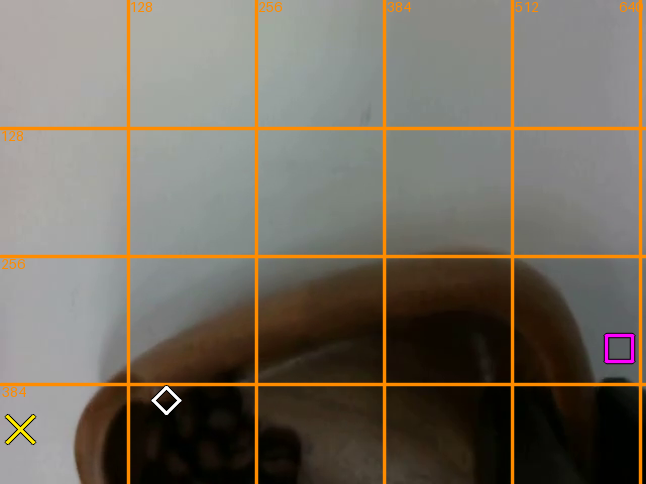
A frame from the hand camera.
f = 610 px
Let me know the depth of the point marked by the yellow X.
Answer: 13.2cm
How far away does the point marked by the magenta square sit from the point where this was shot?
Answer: 12.7cm
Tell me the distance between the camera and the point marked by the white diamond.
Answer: 11.3cm
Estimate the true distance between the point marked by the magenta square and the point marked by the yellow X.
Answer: 12.6cm
